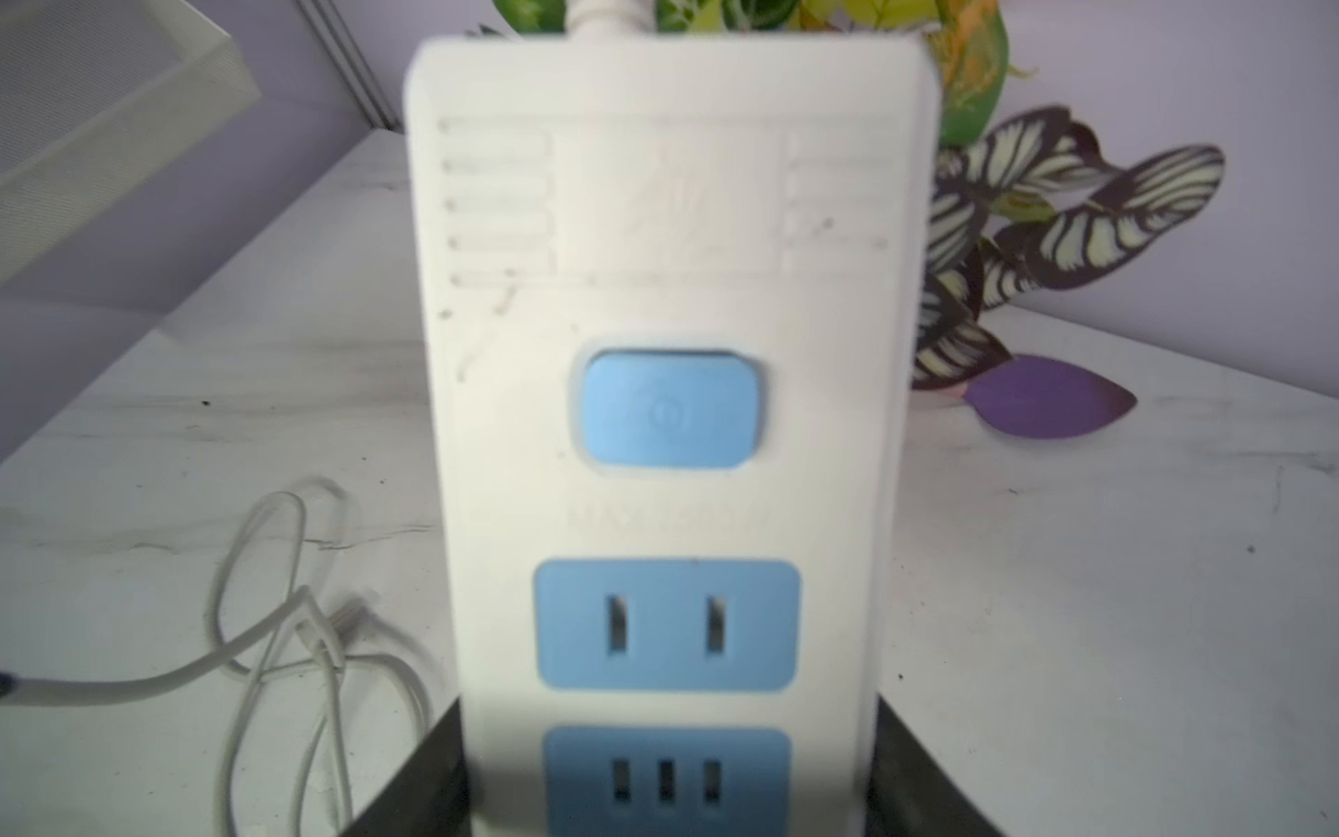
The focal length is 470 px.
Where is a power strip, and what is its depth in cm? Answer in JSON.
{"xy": [671, 201], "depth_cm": 5.3}
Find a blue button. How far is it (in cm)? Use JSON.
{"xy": [671, 408], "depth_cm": 5.5}
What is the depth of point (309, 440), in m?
0.435
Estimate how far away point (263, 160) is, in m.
0.599
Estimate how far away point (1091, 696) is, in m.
0.286
